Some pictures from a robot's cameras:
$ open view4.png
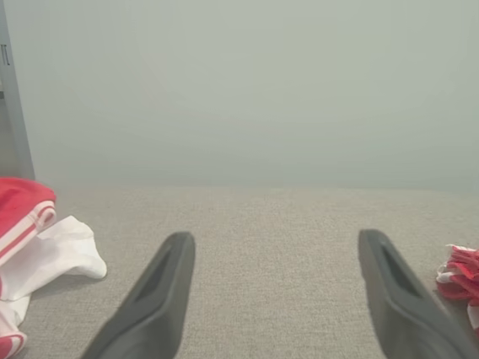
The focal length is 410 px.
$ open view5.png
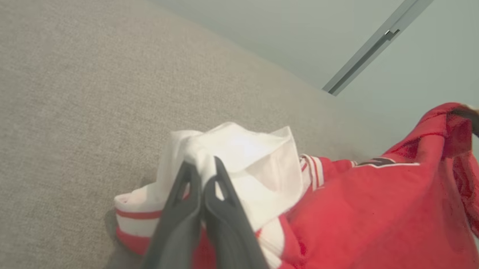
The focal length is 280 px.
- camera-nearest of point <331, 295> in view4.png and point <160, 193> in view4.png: Point <331, 295> in view4.png.
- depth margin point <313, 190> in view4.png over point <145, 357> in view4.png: 0.46 m.
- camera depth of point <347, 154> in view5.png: 0.36 m.
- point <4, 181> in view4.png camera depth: 0.35 m.
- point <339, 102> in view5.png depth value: 0.51 m.
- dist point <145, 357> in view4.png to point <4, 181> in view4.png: 0.32 m.
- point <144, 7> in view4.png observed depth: 0.75 m.
